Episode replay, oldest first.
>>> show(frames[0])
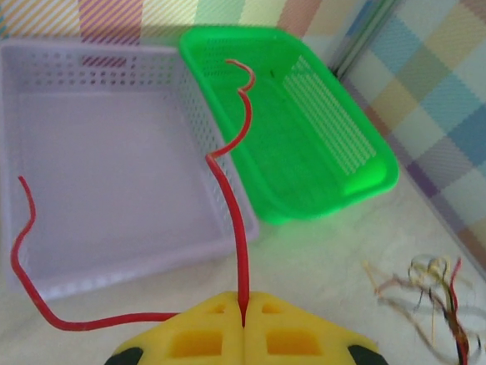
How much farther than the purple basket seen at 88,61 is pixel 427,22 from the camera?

0.181 m

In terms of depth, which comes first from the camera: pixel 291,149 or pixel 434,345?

pixel 434,345

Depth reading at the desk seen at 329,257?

0.498 m

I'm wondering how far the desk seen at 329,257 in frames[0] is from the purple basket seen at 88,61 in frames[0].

0.462 m

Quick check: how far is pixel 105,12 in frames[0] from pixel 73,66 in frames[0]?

0.088 m

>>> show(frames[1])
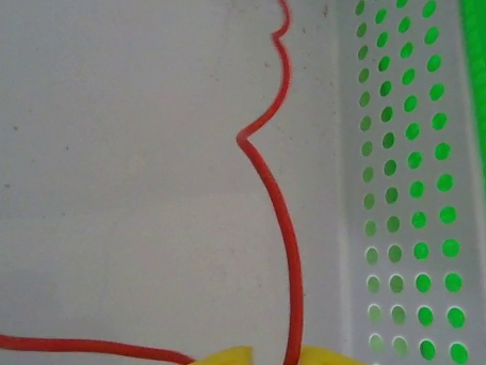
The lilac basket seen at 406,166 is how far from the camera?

0.201 m

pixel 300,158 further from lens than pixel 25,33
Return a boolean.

true

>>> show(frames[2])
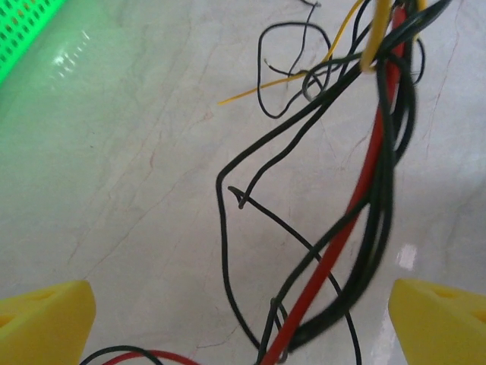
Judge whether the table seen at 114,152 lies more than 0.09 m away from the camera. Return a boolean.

true

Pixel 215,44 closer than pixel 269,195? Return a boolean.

false

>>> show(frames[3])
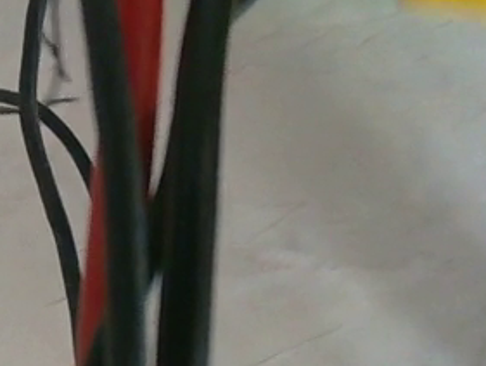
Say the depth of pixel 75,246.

0.307 m

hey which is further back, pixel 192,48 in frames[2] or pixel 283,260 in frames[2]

pixel 192,48 in frames[2]

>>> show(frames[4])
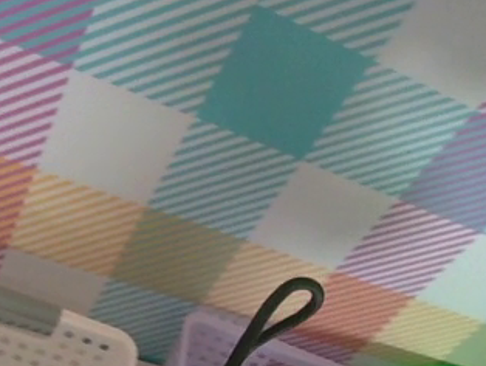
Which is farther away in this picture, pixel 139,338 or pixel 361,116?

pixel 139,338

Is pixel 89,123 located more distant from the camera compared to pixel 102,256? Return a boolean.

false

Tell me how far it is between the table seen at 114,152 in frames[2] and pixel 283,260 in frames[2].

0.139 m

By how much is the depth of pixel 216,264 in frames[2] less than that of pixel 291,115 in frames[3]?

0.218 m

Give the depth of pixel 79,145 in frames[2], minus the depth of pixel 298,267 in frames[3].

-0.168 m

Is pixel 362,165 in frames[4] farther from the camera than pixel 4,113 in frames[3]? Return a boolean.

true

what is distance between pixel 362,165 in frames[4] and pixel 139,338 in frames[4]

0.267 m

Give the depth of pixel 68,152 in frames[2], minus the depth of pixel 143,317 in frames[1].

0.043 m

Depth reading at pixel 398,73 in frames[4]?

0.416 m

